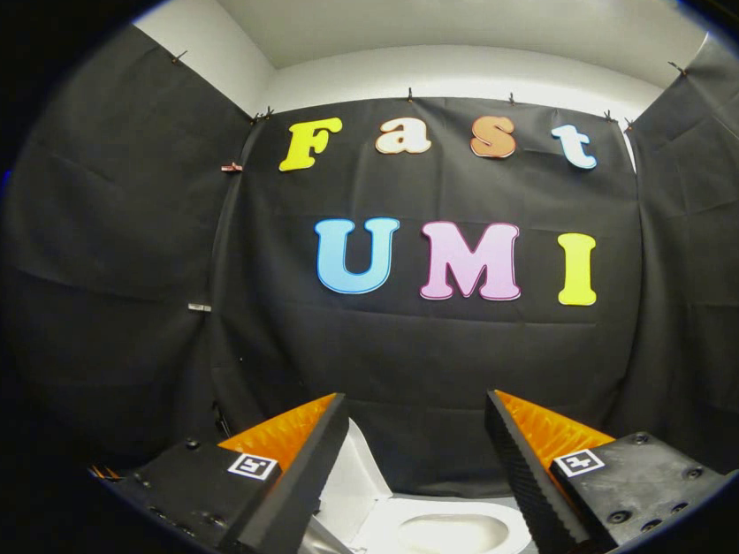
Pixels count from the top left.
The black cloth wall at column 412, row 361 appears at a camera distance of 93cm.
The black cloth wall at column 412, row 361 lies at a distance from the surface at column 316, row 141 of about 115cm.
The nearer to the camera, of the surface at column 607, row 348 and the surface at column 591, row 83, is the surface at column 607, row 348.
The difference in camera distance, the surface at column 316, row 141 minus the surface at column 469, row 274, is 25cm.
